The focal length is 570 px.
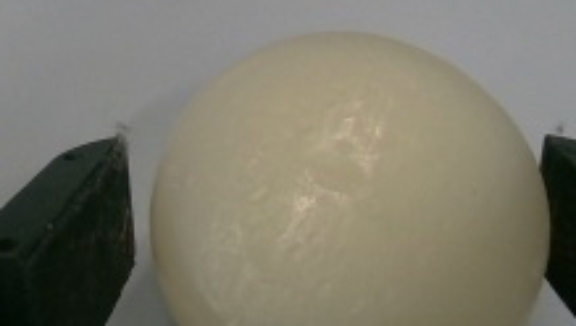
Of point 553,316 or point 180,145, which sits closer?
point 180,145

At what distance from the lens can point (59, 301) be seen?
0.230 ft

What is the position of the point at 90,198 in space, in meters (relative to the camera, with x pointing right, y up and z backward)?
(-0.027, -0.005, -0.079)

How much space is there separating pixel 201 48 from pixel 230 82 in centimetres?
5.4

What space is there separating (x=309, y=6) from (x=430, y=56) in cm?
5.0

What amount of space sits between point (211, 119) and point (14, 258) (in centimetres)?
4.4

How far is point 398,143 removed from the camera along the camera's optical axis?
9.5 cm

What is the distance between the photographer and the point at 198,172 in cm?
9.4

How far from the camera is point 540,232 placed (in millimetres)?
81

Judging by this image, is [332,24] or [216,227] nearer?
[216,227]

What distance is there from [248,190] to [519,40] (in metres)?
0.095

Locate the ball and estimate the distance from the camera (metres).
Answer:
[348, 224], 0.088 metres

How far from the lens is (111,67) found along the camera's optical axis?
136 millimetres

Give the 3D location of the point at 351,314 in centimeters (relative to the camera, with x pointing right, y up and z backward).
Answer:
(0.9, -2.2, -8.4)

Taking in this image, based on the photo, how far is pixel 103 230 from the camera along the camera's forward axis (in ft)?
0.270

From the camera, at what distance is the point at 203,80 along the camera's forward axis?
5.37 inches

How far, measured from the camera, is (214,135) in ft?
0.317
